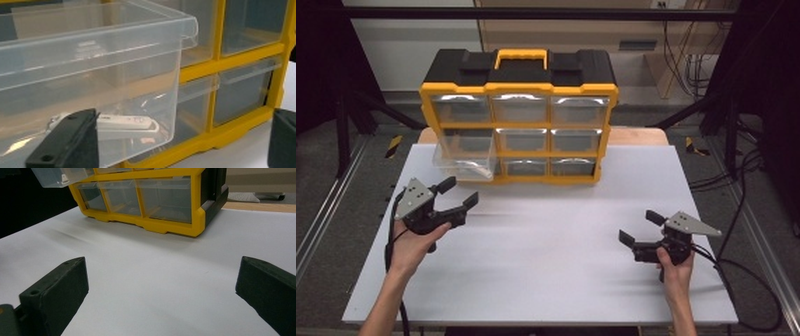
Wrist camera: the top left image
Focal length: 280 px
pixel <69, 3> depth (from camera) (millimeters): 206
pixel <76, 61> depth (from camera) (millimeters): 118
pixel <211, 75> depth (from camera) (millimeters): 309
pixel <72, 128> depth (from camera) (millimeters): 86
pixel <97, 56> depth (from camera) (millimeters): 123
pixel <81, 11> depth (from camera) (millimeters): 210
